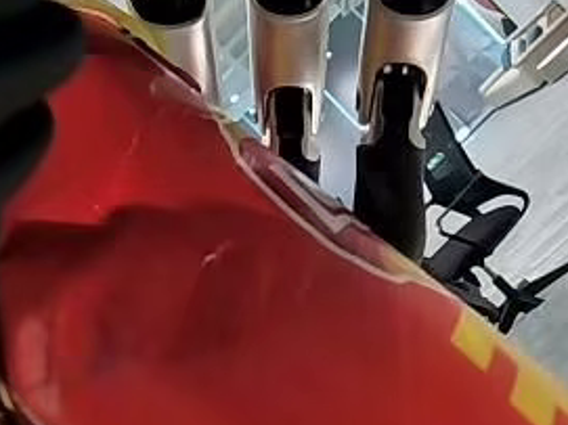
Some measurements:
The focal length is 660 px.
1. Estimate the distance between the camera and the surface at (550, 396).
It's 75mm away.
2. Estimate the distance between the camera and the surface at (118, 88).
It's 88mm away.
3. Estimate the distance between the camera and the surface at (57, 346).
It's 74mm away.
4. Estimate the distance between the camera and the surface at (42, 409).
It's 73mm away.
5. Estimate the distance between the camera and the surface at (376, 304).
It's 77mm away.
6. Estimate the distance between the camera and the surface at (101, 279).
It's 77mm away.
